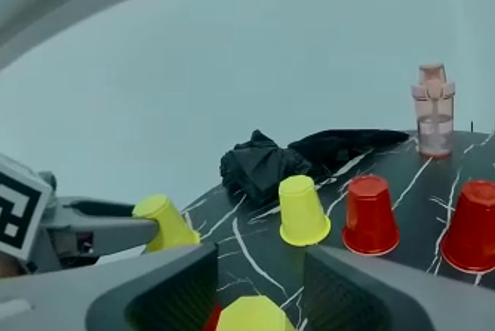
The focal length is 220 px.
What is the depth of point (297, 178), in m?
0.302
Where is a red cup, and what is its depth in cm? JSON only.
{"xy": [371, 233], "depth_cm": 22.8}
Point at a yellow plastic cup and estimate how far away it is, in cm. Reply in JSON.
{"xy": [306, 224], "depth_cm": 27.6}
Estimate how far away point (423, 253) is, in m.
0.203
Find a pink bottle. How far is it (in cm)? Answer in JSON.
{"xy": [433, 95], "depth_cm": 33.6}
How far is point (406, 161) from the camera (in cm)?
40.3
